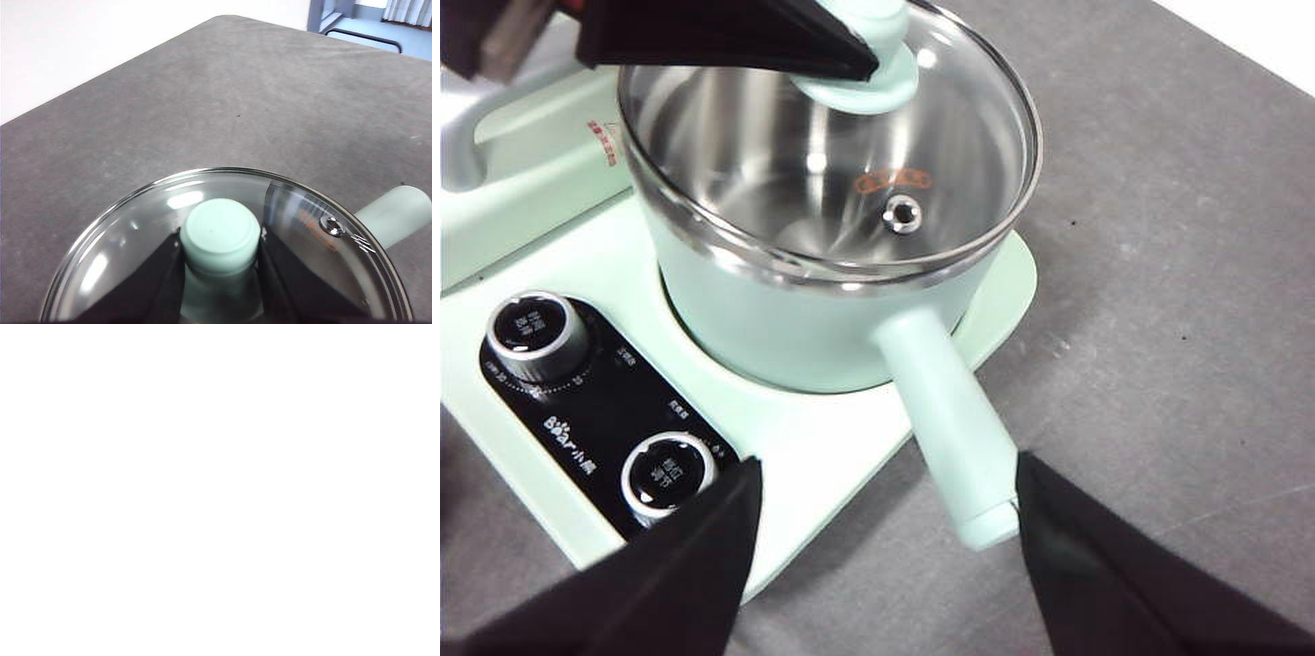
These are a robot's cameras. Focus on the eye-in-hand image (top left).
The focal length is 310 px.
Depth estimate for the lid near 223,237, please. Report lengths in m.
0.102 m
which one closer to camera, the point at 97,242 or the point at 91,156?
the point at 97,242
What's the distance from my viewpoint to the point at 324,204? Report lengths in m.
0.167 m
